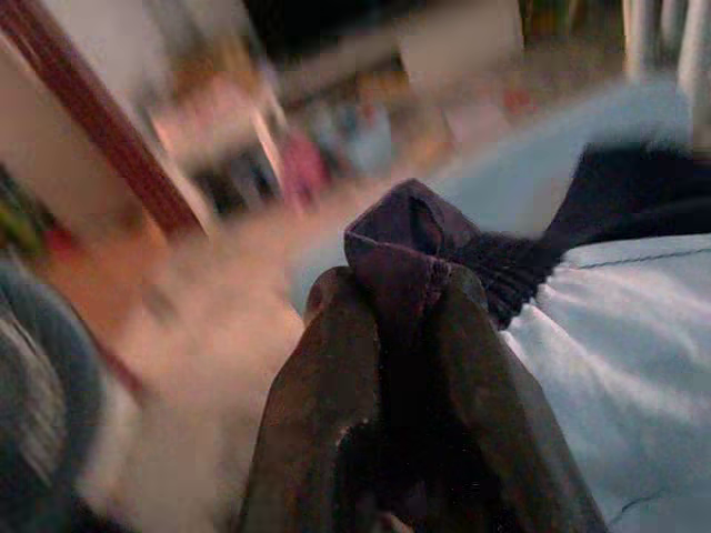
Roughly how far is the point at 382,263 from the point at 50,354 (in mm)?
369

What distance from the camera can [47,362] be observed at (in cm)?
34.4

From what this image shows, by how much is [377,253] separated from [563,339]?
5.4 centimetres

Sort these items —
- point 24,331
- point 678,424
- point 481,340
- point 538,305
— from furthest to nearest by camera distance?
point 24,331 → point 538,305 → point 678,424 → point 481,340

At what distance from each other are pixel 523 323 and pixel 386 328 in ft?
0.15

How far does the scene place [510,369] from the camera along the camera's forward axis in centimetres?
6.1

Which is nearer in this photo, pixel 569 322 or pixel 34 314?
pixel 569 322

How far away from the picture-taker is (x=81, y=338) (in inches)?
15.14

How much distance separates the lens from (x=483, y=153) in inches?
14.75

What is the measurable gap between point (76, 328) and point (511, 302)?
15.55 inches

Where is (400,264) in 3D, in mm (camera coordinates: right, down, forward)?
(7, 0, 73)

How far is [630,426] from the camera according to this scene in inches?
3.59

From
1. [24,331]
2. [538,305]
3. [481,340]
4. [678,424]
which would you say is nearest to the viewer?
[481,340]

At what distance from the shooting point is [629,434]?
9.1 centimetres

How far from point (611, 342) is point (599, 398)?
0.043ft

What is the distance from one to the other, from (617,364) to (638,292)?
0.02 metres

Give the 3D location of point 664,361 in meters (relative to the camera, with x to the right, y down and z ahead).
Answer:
(0.064, 0.020, 0.093)

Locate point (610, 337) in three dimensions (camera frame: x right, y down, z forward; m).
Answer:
(0.057, 0.016, 0.101)

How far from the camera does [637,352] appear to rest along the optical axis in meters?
0.10

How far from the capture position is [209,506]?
3.079 ft

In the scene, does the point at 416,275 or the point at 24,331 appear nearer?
the point at 416,275

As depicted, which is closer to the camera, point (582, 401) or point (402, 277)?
point (402, 277)

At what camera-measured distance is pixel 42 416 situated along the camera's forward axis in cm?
34.0
